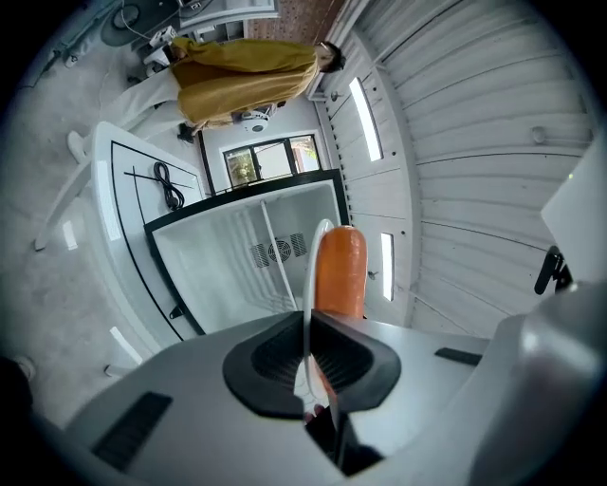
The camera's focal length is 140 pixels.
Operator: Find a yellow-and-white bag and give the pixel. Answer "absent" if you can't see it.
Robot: absent
